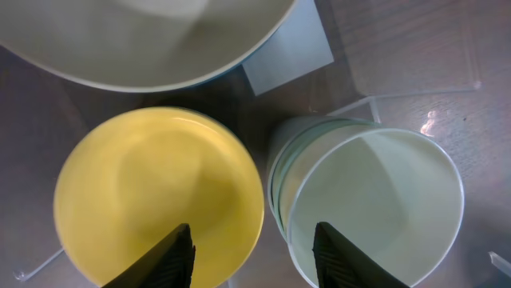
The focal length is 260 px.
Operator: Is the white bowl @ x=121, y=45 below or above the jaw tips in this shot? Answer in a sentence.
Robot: In the shot, the white bowl @ x=121, y=45 is above the jaw tips.
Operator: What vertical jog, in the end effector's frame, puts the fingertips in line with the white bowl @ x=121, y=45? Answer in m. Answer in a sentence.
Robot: For the arm to point straight at the white bowl @ x=121, y=45, its up/down shift in gripper coordinates is 0.056 metres up.
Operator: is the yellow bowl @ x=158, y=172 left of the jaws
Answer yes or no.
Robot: yes
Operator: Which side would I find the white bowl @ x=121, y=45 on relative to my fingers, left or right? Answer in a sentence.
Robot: With the gripper as reference, the white bowl @ x=121, y=45 sits to the left.
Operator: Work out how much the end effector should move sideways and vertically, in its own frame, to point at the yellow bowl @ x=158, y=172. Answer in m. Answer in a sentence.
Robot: The alignment correction needed for the yellow bowl @ x=158, y=172 in the gripper's own frame is 0.066 metres to the left and 0.022 metres down.
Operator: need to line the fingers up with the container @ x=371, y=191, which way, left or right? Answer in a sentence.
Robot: For alignment with the container @ x=371, y=191, the direction of travel is right.
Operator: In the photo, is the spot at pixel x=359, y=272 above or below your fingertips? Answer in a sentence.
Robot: In the photo, the spot at pixel x=359, y=272 is below the fingertips.
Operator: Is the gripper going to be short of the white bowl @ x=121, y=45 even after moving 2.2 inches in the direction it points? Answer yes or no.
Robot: yes
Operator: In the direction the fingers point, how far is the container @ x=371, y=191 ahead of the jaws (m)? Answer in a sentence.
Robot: The forward distance from the fingertips along the gripper's axis to the container @ x=371, y=191 is 0.050 metres.
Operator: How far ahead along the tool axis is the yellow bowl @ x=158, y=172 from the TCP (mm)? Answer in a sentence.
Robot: The along-axis distance from the fingertips to the yellow bowl @ x=158, y=172 works out to 78 millimetres.
